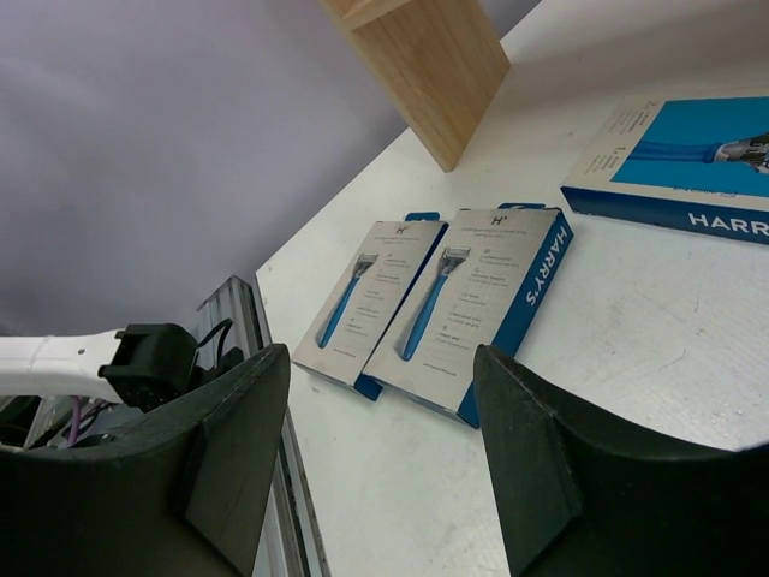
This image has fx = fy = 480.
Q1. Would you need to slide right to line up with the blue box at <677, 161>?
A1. Yes.

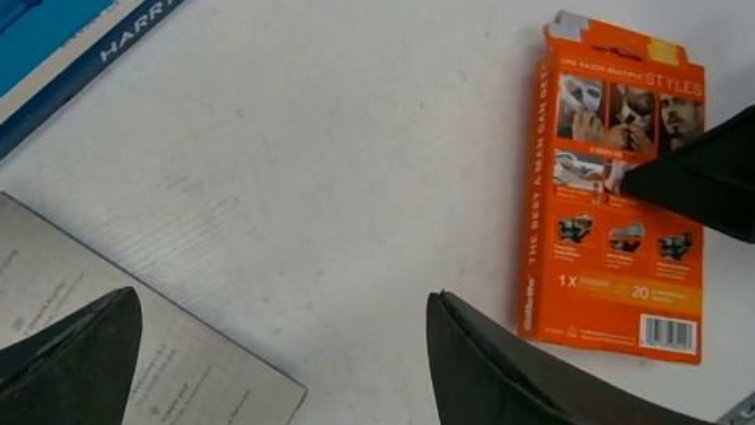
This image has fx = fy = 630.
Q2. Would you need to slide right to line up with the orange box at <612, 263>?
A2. Yes.

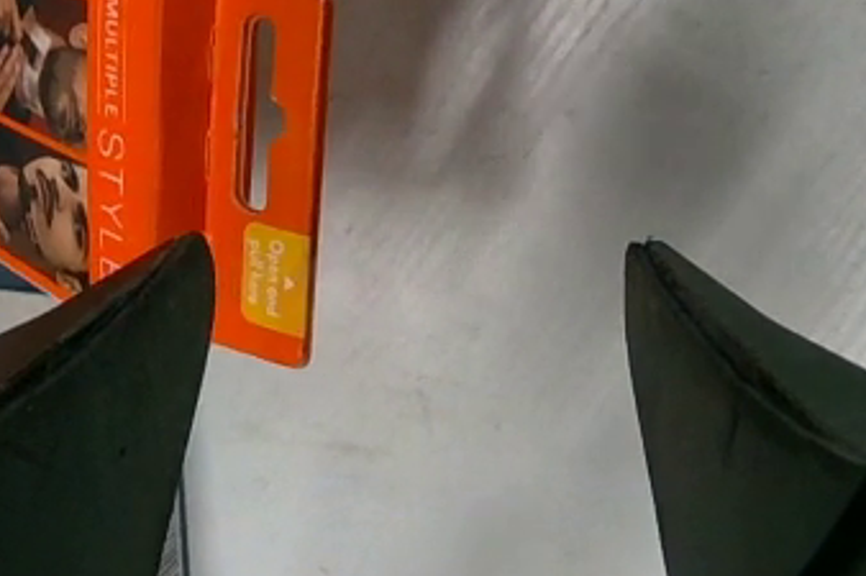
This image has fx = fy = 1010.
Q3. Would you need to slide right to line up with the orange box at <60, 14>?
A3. No.

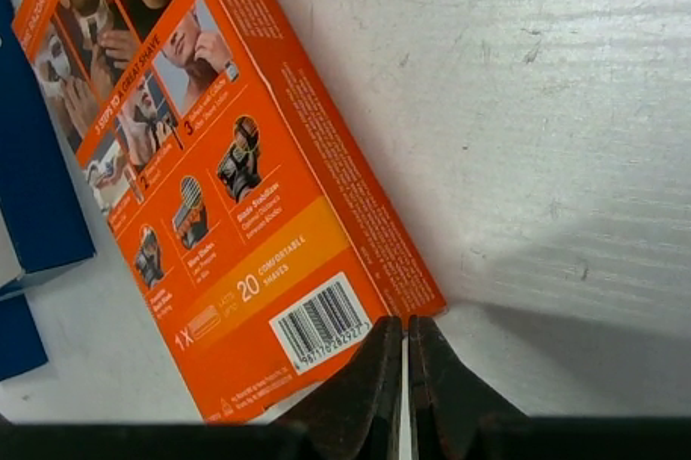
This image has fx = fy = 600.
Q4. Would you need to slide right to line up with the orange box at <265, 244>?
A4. No.

